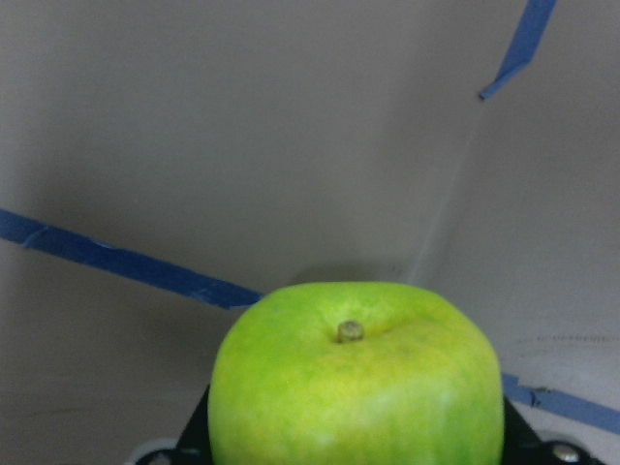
point (234, 168) z distance from camera ... 15.9 centimeters
estimated depth of point (566, 99) ... 16.4 centimeters
sensor-to-point (241, 369) distance ... 11.8 centimeters
point (7, 57) vs point (277, 335) closest ... Point (277, 335)
point-to-point distance point (241, 369)–point (222, 183) ... 6.9 centimeters
